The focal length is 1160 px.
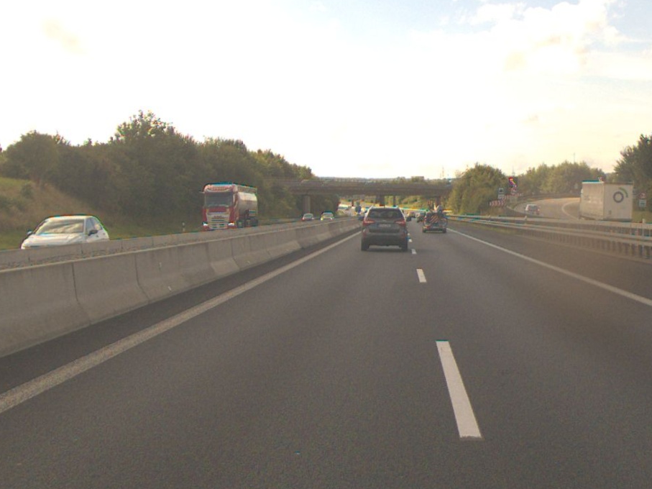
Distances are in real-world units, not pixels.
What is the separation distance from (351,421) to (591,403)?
6.69 ft

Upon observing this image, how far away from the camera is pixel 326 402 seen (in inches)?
376

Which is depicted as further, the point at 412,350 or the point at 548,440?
the point at 412,350

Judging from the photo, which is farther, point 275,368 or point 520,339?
point 520,339

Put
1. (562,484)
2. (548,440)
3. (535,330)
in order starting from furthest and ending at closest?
(535,330) → (548,440) → (562,484)

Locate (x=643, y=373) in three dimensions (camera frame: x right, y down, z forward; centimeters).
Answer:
(301, 118, 1082)

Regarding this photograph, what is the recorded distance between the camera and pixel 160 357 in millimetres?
12345

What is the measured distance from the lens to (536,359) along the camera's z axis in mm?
11965

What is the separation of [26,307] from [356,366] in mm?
4139

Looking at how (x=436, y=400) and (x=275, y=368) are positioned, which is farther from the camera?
(x=275, y=368)

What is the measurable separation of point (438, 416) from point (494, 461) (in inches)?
62.4

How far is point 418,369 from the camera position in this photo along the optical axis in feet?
37.2

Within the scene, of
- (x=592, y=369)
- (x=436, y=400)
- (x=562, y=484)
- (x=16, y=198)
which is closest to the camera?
(x=562, y=484)

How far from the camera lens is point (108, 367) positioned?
38.0ft

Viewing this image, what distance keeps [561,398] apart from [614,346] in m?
3.96

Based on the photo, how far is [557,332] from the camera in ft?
48.4

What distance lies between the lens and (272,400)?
945cm

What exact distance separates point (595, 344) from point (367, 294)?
852 cm

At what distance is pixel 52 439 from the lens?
26.1ft

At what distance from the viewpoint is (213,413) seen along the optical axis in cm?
898

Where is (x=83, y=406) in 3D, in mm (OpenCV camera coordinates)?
(-1864, 1197, 9302)

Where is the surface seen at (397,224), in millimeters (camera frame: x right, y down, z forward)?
(2714, -746, 44260)

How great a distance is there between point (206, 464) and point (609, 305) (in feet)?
41.5
